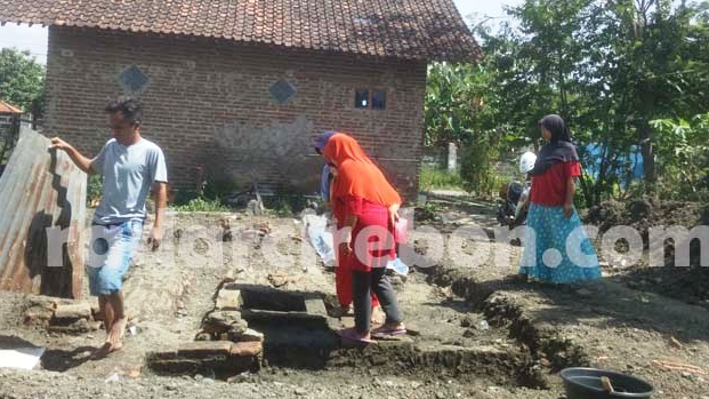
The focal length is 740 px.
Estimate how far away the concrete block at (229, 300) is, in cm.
589.3
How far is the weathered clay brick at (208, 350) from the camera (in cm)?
463.3
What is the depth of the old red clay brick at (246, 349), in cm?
477.7
